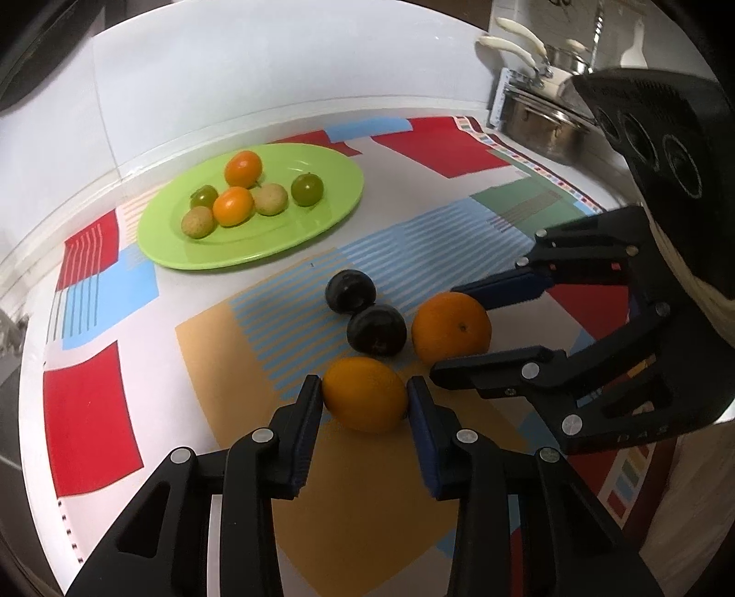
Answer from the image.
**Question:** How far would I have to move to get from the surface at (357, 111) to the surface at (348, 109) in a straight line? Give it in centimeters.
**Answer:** 1.3cm

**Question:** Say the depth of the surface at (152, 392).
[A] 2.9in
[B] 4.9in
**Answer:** B

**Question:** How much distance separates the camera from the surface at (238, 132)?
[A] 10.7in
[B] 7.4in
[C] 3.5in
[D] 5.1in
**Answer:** A

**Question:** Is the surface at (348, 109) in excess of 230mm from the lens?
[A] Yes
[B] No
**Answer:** A

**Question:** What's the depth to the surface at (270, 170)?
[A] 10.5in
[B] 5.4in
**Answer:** A

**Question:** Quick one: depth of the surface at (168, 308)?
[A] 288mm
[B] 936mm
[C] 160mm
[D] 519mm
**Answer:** C

